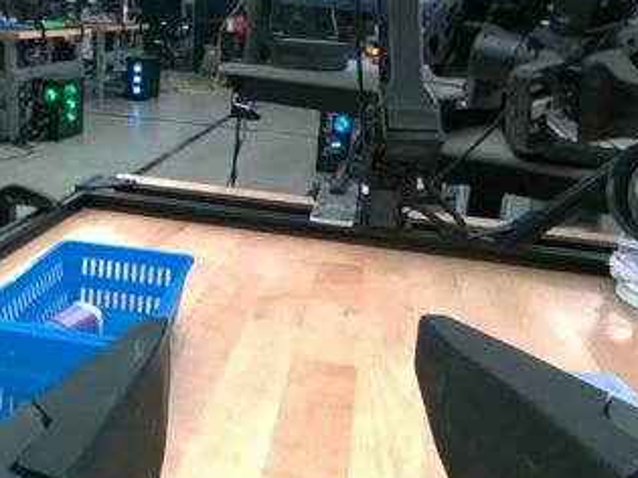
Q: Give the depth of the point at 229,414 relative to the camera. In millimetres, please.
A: Depth: 436 millimetres.
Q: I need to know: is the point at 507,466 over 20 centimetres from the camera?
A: no
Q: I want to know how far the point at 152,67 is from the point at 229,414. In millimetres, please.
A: Just about 4750 millimetres.
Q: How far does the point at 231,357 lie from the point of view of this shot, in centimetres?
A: I'd say 50.7 centimetres.
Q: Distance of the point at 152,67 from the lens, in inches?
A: Somewhere near 189.3 inches.
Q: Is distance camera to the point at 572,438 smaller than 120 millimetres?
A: yes
